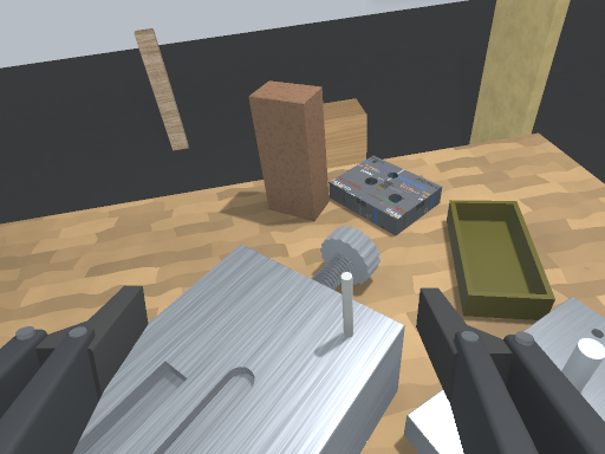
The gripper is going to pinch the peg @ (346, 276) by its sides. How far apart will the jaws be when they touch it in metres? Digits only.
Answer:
0.005
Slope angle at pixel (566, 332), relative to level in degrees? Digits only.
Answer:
0
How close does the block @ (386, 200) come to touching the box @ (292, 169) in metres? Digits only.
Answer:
0.006
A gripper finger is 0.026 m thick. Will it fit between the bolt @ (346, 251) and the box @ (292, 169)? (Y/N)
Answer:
Y
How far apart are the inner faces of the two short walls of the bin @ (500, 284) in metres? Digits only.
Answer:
0.107
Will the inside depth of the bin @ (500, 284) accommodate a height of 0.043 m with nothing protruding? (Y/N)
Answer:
N
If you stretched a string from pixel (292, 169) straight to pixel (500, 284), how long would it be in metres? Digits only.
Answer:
0.205
